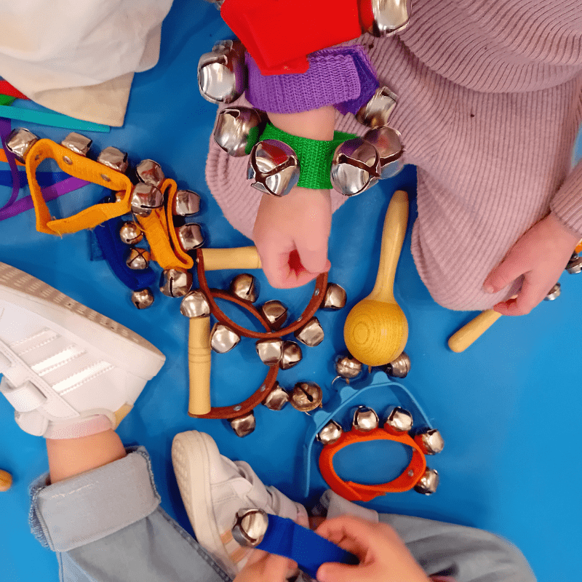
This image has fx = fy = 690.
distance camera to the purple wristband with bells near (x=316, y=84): 43.8 centimetres
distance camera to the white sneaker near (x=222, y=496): 65.9 centimetres
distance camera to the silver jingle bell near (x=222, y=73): 45.0 centimetres
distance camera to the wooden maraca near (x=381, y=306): 65.8 centimetres
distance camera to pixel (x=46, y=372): 62.2 centimetres
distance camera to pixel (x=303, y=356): 69.8 centimetres
